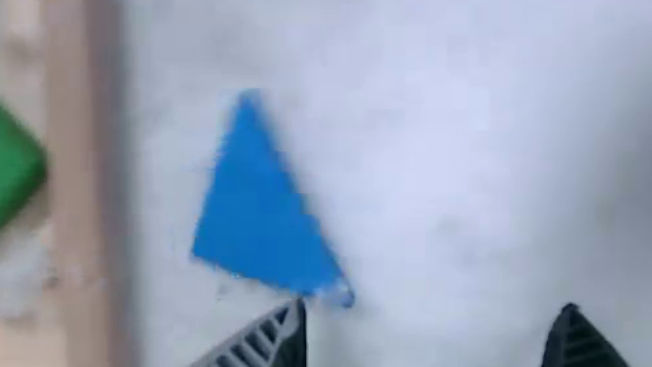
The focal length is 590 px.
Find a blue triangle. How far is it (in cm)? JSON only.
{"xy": [256, 208], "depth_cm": 11.8}
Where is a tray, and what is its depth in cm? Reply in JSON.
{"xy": [86, 162], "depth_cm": 11.9}
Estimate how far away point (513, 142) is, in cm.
11.1
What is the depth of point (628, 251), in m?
0.11
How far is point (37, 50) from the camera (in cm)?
11.8
